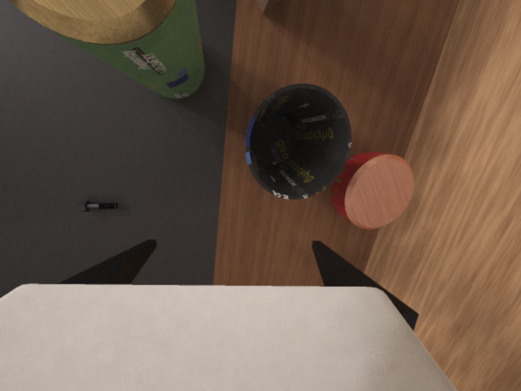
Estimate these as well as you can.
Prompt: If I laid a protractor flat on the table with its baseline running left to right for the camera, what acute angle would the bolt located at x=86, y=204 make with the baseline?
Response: 4°

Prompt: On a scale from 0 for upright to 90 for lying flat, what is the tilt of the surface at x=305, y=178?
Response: 9°

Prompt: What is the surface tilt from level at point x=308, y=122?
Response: 79°

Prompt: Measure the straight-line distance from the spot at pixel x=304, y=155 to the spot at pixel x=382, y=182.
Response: 9.0 cm

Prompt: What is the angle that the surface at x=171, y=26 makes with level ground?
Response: 90°

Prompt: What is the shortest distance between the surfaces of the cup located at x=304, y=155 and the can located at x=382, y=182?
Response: 5.1 cm

